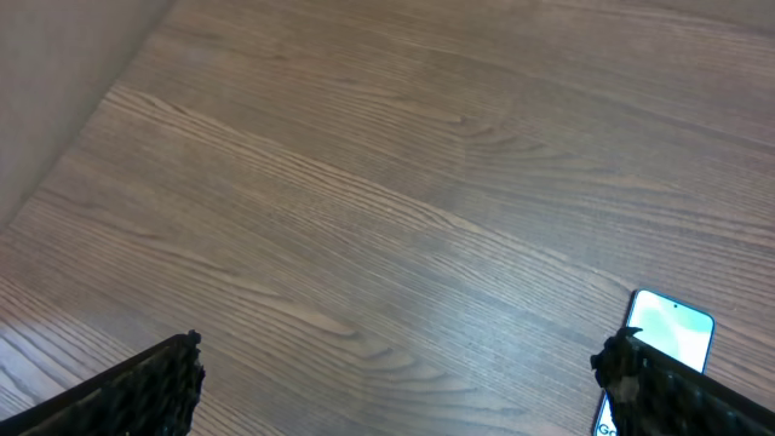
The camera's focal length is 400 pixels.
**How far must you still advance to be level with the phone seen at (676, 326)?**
23.3 cm

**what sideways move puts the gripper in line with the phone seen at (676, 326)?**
right 28.8 cm

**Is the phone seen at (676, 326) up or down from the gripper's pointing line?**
down

